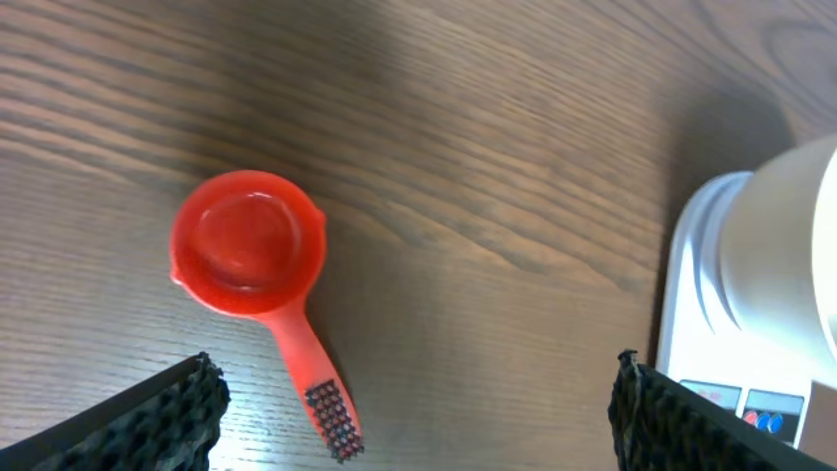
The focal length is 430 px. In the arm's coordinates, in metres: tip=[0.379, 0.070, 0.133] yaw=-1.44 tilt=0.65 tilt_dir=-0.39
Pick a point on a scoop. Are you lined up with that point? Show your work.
Scoop: pixel (249, 233)
Spot straight below the gripper: (324, 322)
Offset right in the image ≈ -0.040 m
Offset up in the image ≈ 0.045 m
Image right, in the arm's axes = (cos(yaw), sin(yaw)) = (cos(-1.44), sin(-1.44)) = (0.130, -0.991)
Image up, in the arm's axes = (-sin(yaw), cos(yaw)) = (0.991, 0.130)
Move = offset right * image right + offset up * image up = -0.040 * (0.130, -0.991) + 0.045 * (0.991, 0.130) = (0.039, 0.045) m
New position = tip + move = (0.379, 0.070) + (0.039, 0.045) = (0.418, 0.115) m
Length of the move = sqrt(0.039^2 + 0.045^2) = 0.060 m
Lined up (within 0.02 m)? 0.060 >= 0.02, so no
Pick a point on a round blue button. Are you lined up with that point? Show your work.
Round blue button: pixel (777, 419)
Spot straight below the gripper: (324, 322)
Offset right in the image ≈ 0.342 m
Offset up in the image ≈ -0.081 m
Image right, in the arm's axes = (cos(yaw), sin(yaw)) = (cos(-1.44), sin(-1.44)) = (0.130, -0.991)
Image up, in the arm's axes = (-sin(yaw), cos(yaw)) = (0.991, 0.130)
Move = offset right * image right + offset up * image up = 0.342 * (0.130, -0.991) + (-0.081) * (0.991, 0.130) = (-0.036, -0.349) m
New position = tip + move = (0.379, 0.070) + (-0.036, -0.349) = (0.343, -0.279) m
Length of the move = sqrt((-0.036)^2 + (-0.349)^2) = 0.351 m
Lined up (within 0.02 m)? 0.351 >= 0.02, so no
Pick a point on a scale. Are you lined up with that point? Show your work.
Scale: pixel (734, 366)
Spot straight below the gripper: (324, 322)
Offset right in the image ≈ 0.290 m
Offset up in the image ≈ -0.038 m
Image right, in the arm's axes = (cos(yaw), sin(yaw)) = (cos(-1.44), sin(-1.44)) = (0.130, -0.991)
Image up, in the arm's axes = (-sin(yaw), cos(yaw)) = (0.991, 0.130)
Move = offset right * image right + offset up * image up = 0.290 * (0.130, -0.991) + (-0.038) * (0.991, 0.130) = (0.000, -0.292) m
New position = tip + move = (0.379, 0.070) + (0.000, -0.292) = (0.379, -0.222) m
Length of the move = sqrt(0.000^2 + (-0.292)^2) = 0.292 m
Lined up (within 0.02 m)? 0.292 >= 0.02, so no
